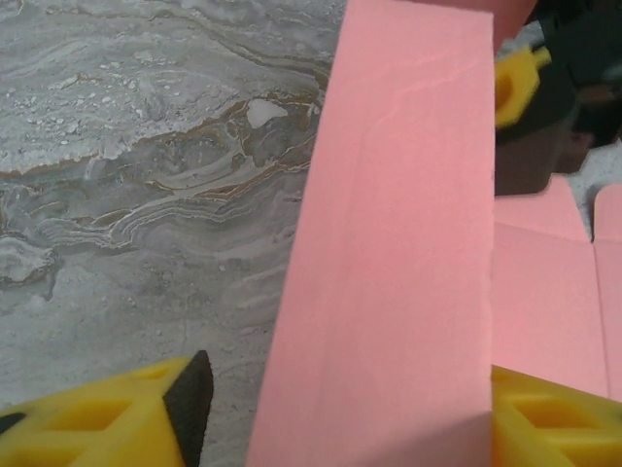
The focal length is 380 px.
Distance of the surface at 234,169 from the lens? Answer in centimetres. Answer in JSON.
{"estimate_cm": 19.3}
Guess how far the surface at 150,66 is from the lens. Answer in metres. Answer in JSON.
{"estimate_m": 0.210}
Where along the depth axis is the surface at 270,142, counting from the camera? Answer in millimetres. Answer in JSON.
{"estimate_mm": 201}
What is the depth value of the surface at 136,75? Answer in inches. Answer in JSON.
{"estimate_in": 8.2}
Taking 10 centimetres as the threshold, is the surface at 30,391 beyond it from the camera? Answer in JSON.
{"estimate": true}
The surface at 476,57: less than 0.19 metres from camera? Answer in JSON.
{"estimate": true}
